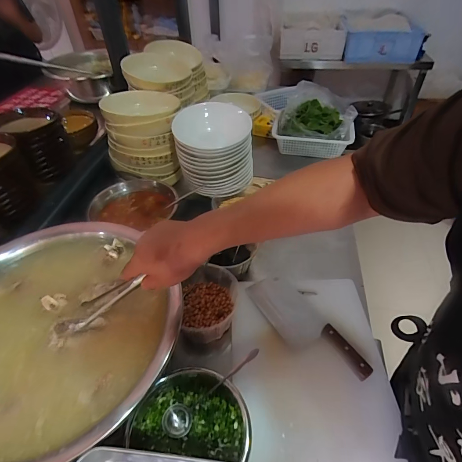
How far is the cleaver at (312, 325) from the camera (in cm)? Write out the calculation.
Edges: (264, 279), (361, 380)
Real size ≈ 30.0 cm
Apparent size = √((361 − 264)² + (380 − 279)²) = 140 px
Focal length ≈ 310 px
Distance from the camera = focal length × real size ÷ apparent size = 310 × 30.0 ÷ 140 = 66.4 cm
